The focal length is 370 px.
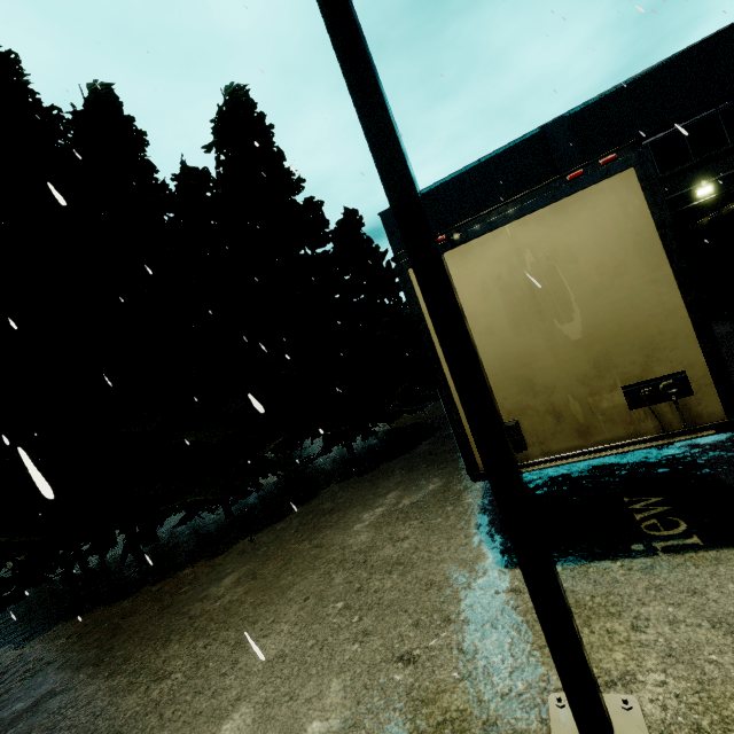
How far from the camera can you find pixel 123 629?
19.2 feet

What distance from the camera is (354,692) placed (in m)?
3.14

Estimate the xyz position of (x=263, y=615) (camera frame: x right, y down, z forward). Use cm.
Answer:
(-136, 326, 482)

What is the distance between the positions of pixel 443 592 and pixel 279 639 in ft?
6.44

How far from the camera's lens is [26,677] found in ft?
17.7

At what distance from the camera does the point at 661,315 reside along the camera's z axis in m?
3.14

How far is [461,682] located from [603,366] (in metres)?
2.89

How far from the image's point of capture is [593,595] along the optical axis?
3260mm

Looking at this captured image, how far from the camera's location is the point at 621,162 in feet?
10.2

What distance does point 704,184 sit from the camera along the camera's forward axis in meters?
14.3

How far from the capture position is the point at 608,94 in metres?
15.2

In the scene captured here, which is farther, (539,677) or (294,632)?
(294,632)

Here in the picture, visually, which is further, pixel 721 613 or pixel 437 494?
pixel 437 494

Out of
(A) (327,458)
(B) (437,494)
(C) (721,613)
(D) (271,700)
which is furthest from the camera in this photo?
(A) (327,458)

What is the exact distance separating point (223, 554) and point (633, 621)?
7.19 metres

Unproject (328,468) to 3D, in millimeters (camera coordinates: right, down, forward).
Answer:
(-1274, 3366, 12172)

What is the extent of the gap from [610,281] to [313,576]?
526 centimetres

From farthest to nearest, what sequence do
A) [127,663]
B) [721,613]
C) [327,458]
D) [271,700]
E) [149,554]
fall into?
1. [327,458]
2. [149,554]
3. [127,663]
4. [271,700]
5. [721,613]

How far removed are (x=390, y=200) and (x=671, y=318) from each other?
2678mm

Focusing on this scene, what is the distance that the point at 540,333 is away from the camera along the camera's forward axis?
3488mm

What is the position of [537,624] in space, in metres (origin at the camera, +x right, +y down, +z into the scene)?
(1.47, 2.22, 3.17)

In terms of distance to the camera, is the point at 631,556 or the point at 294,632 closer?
the point at 631,556

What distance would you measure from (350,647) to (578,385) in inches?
134
